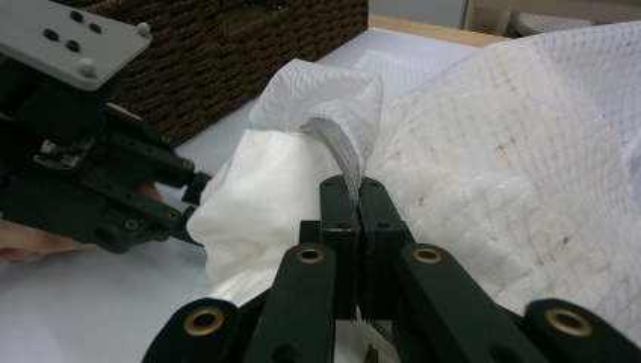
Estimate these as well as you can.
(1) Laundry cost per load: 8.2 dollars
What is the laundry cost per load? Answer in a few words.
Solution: 8.2 dollars
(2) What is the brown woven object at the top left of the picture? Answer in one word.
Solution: Basket
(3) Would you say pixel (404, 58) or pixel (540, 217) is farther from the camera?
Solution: pixel (404, 58)
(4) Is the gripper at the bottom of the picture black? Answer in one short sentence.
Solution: Yes, the gripper is black.
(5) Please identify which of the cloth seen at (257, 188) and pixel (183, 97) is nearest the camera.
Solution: the cloth seen at (257, 188)
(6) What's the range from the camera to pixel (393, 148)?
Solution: 6.4 inches
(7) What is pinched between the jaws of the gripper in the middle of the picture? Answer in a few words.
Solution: A grey strip of fabric
